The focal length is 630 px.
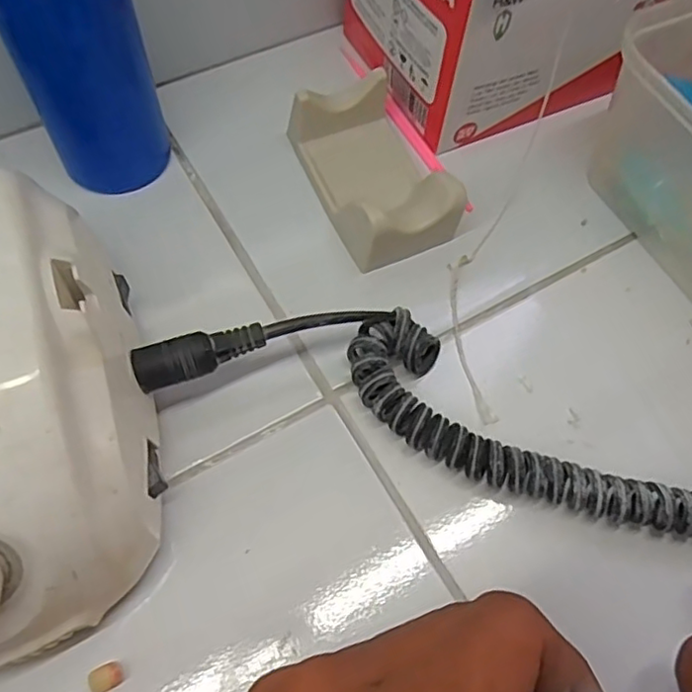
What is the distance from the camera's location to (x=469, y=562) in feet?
0.730

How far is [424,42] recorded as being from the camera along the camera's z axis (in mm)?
272

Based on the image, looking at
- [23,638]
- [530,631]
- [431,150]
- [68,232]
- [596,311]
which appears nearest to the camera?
[530,631]

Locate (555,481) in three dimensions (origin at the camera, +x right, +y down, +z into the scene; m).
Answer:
(0.074, 0.048, 0.221)

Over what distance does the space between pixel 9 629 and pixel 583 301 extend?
243mm

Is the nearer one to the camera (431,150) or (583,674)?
(583,674)

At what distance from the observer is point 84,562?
0.179 m

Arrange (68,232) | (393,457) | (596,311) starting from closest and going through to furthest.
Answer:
1. (68,232)
2. (393,457)
3. (596,311)

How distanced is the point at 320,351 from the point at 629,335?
0.431 feet

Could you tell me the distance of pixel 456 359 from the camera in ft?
0.849

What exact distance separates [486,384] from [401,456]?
0.156 ft

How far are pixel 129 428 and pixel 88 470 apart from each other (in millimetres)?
25

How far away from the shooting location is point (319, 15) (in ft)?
1.123

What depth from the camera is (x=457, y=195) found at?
0.257m

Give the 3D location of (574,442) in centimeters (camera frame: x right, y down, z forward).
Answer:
(8.9, 3.7, 24.3)

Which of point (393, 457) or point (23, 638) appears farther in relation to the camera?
point (393, 457)

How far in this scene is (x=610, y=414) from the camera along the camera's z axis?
0.817ft

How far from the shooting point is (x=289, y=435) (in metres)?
0.243

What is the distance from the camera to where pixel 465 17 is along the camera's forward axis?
0.802 feet

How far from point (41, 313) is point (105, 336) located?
0.97 inches

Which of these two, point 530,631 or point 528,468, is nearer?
point 530,631

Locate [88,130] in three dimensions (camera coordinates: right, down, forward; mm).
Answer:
(-108, -90, 262)

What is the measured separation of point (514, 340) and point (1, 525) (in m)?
0.196
